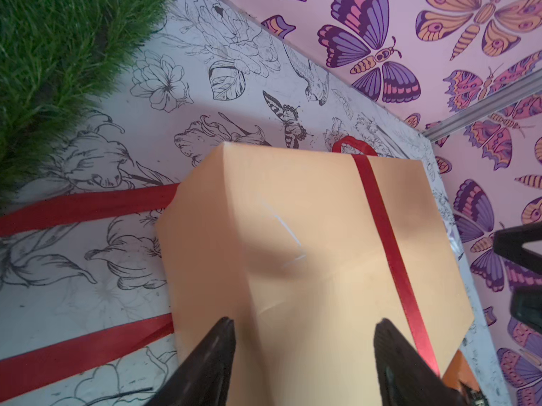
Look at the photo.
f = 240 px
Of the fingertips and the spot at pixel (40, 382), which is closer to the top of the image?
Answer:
The fingertips are nearer the top of the image than the spot at pixel (40, 382).
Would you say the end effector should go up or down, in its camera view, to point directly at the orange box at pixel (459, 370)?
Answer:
Move down in the image.
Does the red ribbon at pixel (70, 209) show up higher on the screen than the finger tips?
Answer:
Yes.
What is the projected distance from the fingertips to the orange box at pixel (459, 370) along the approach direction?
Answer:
104 mm from the fingertips.
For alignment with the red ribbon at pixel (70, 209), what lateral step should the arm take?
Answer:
Around 166 mm to the left.
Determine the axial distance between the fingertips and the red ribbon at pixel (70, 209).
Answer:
Roughly 84 mm.
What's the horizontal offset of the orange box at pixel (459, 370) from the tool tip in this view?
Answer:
183 mm to the right.
